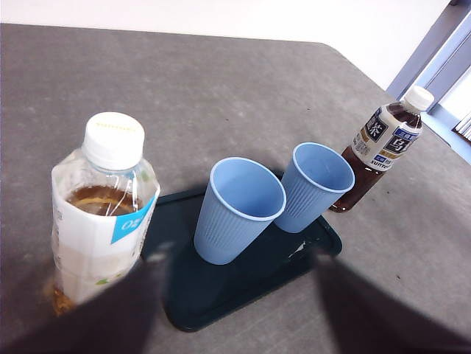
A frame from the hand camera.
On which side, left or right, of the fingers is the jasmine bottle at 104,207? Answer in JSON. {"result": "left"}
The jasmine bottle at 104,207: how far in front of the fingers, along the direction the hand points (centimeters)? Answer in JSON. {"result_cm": 6.9}
